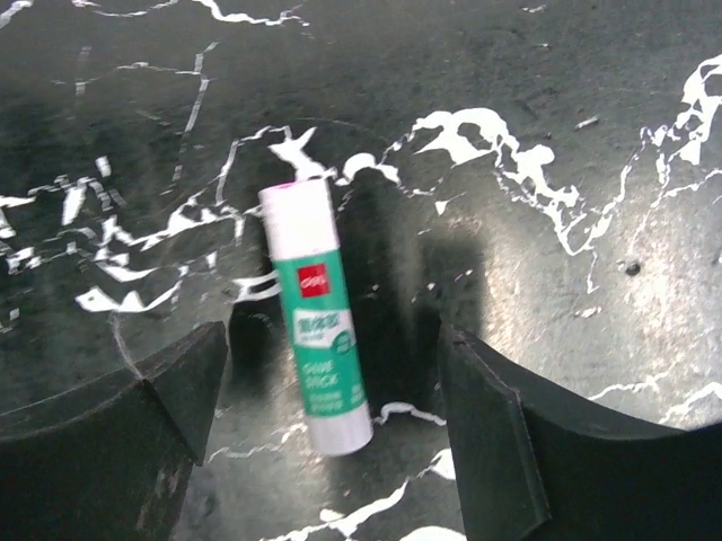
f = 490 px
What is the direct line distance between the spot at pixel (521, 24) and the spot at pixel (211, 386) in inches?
5.4 inches
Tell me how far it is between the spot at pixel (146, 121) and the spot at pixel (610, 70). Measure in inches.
5.6 inches
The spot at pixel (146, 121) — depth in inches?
6.1 inches
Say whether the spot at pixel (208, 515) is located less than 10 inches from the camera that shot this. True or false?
true
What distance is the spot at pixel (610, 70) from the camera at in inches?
5.6 inches
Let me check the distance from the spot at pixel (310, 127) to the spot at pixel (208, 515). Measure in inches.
5.4 inches
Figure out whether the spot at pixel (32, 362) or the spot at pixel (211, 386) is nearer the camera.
the spot at pixel (211, 386)
